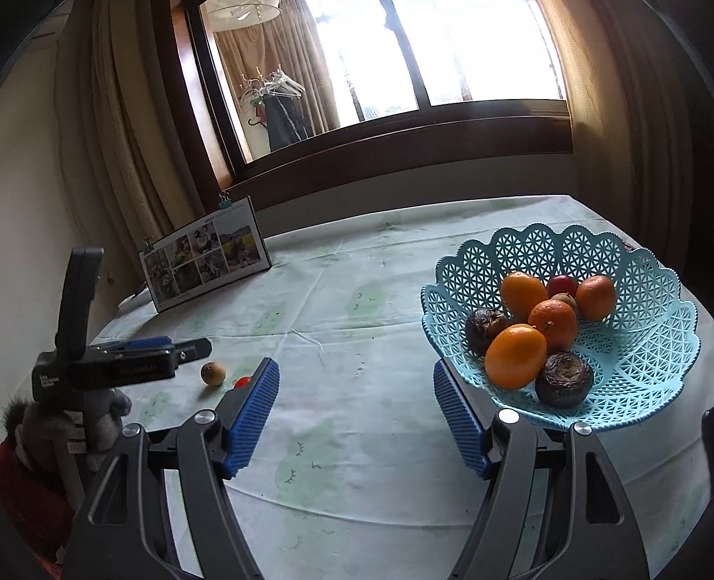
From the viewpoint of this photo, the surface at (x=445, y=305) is 19.3cm away.
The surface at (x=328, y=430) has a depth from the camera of 17.5cm.
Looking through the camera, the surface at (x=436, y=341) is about 15.0cm away.
